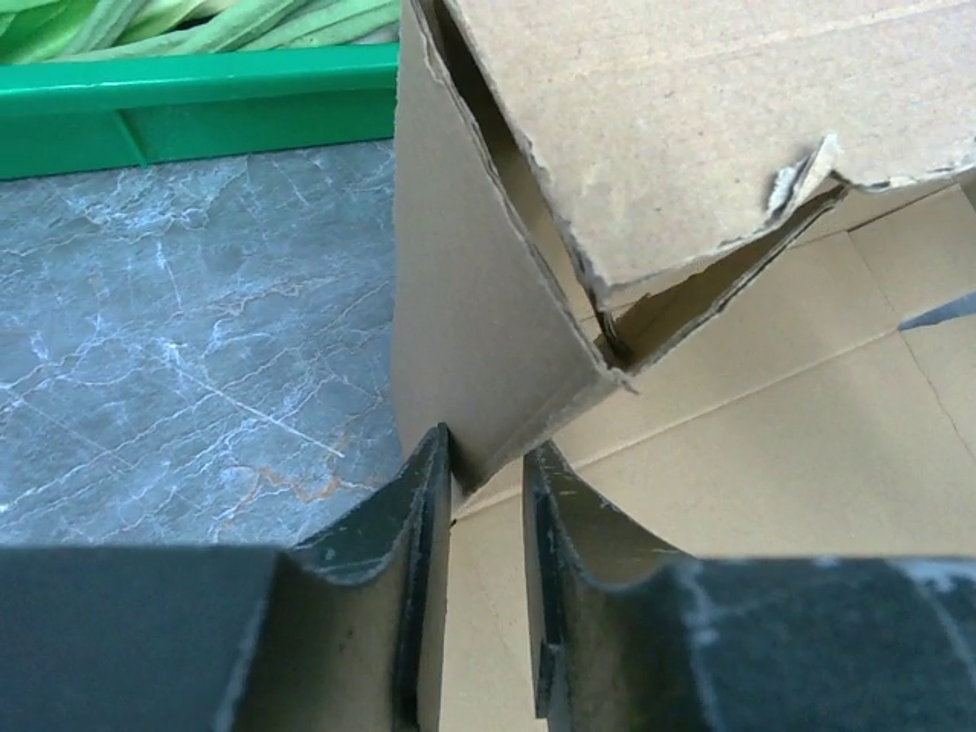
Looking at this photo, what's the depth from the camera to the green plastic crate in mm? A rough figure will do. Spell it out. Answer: two hundred ten millimetres
